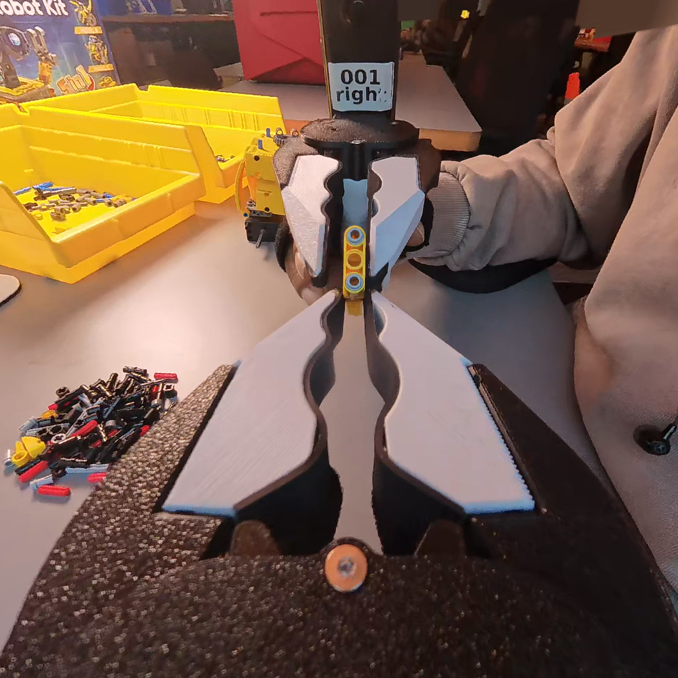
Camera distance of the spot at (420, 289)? 37.1 centimetres
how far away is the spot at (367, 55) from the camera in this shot 21.1 centimetres
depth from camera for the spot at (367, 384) 27.9 centimetres
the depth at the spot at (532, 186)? 31.3 centimetres
